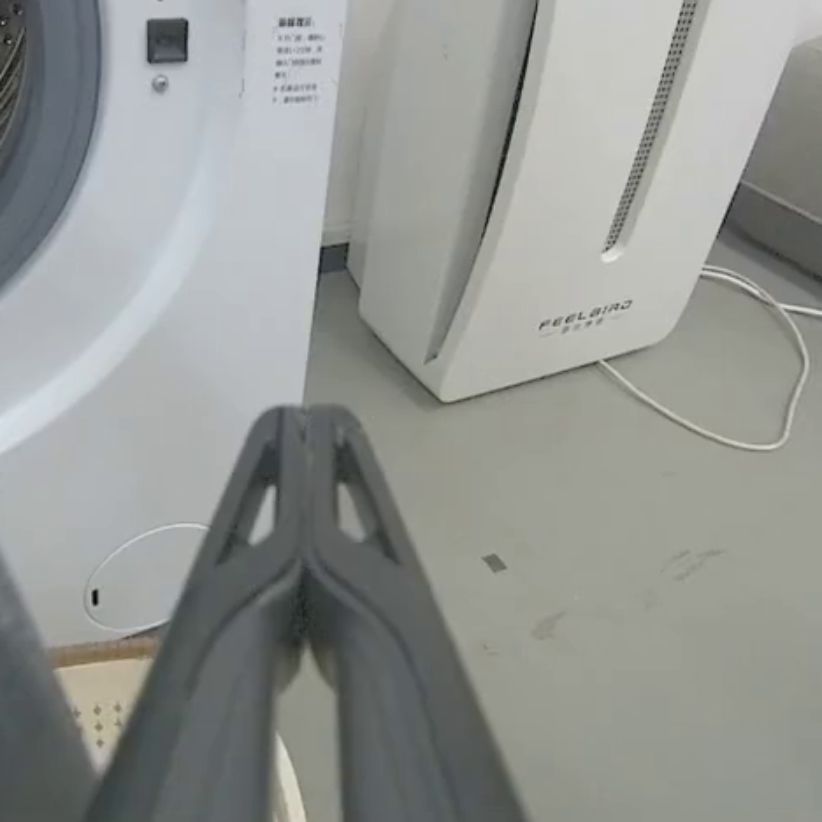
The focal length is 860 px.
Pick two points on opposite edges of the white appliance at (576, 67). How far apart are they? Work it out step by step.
Actual size ≈ 41.5 cm
Opposite edges: (389, 30), (766, 106)
Apparent size = √((766 - 389)² + (106 - 30)²) = 385 px
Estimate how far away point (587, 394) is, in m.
1.062
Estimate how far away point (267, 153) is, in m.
0.490
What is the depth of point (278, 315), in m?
0.564
